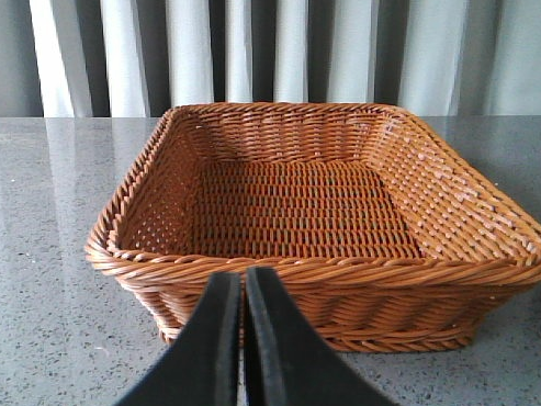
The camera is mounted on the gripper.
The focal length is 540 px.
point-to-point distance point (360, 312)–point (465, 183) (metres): 0.14
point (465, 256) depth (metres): 0.34
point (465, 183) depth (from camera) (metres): 0.37
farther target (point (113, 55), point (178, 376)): point (113, 55)
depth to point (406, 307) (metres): 0.28
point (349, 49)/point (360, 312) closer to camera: point (360, 312)
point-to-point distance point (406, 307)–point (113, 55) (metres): 0.59
